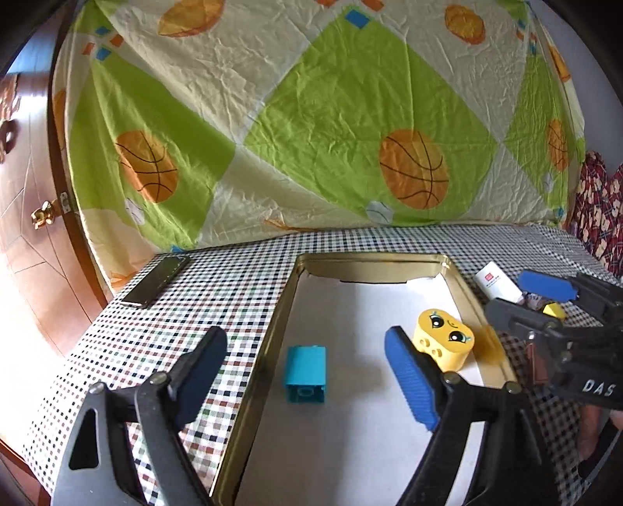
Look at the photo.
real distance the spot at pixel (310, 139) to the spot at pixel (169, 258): 36 cm
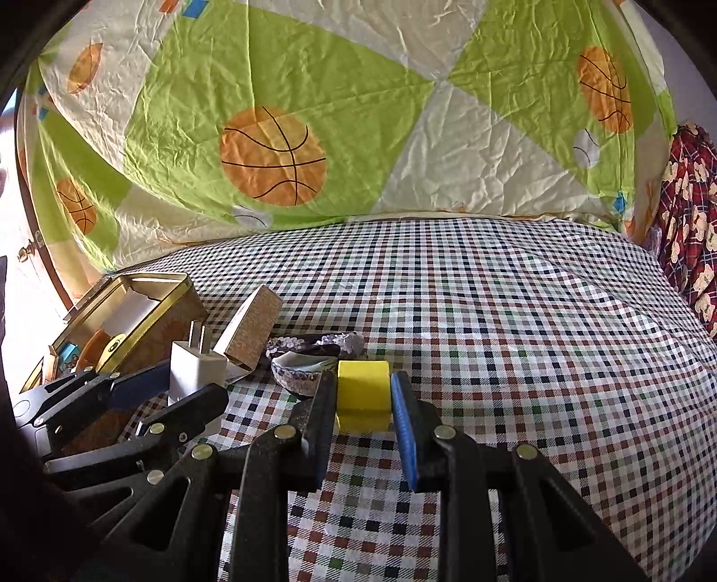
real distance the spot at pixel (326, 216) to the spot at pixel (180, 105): 30 cm
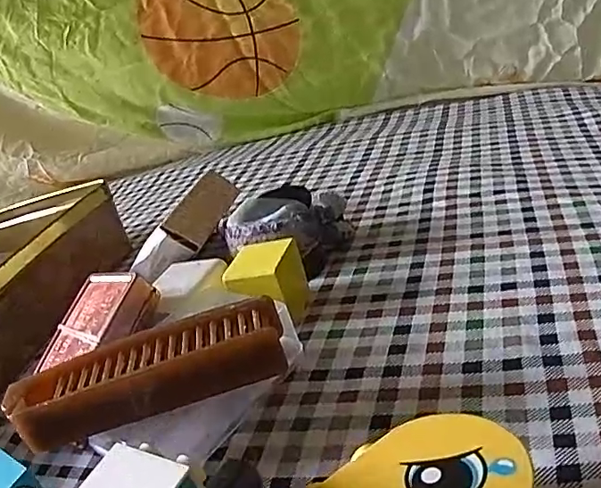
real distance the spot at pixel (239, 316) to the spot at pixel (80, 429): 6 cm
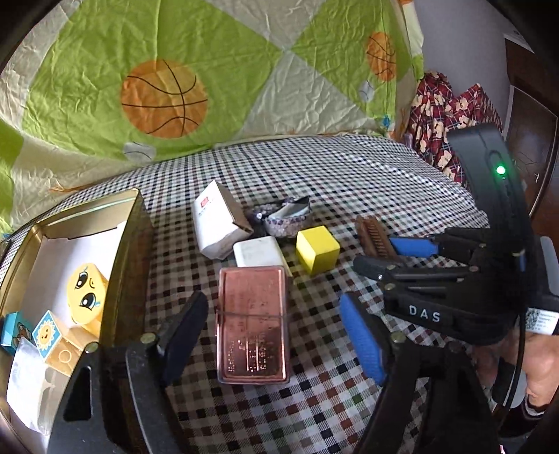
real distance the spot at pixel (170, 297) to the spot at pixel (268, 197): 17 cm
